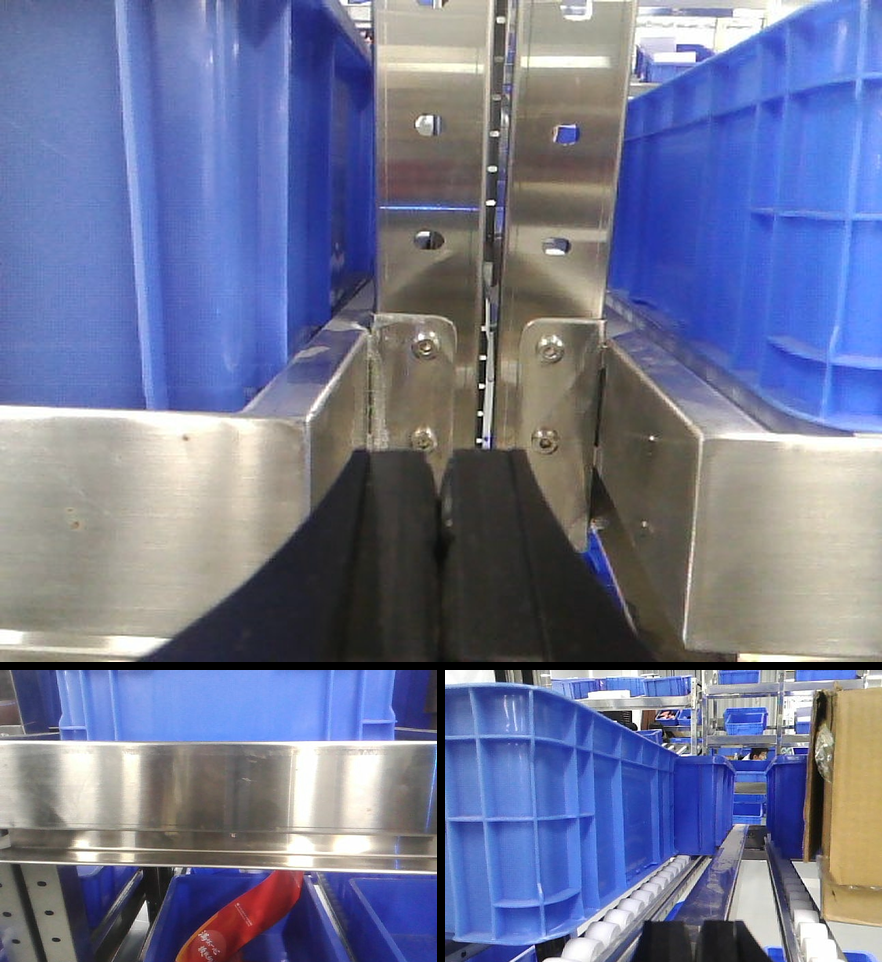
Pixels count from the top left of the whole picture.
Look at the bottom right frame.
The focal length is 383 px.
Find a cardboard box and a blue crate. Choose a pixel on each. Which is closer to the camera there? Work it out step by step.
Cardboard box: pixel (879, 794), depth: about 30.3 cm
Blue crate: pixel (545, 802), depth: about 26.1 cm
Comparison: 26.1 < 30.3
Closer to the camera: blue crate
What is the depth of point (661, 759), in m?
0.539
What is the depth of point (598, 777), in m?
0.332
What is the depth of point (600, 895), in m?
0.334
